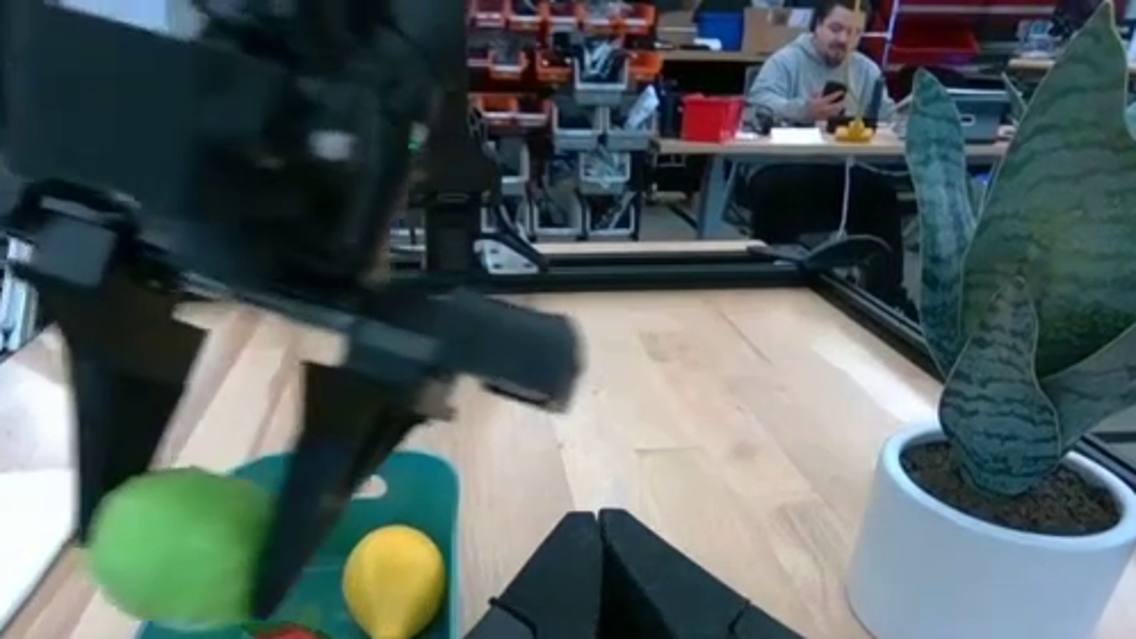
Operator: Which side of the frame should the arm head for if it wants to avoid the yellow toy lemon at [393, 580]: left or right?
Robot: right
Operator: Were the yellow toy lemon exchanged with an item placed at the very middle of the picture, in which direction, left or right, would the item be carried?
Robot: left
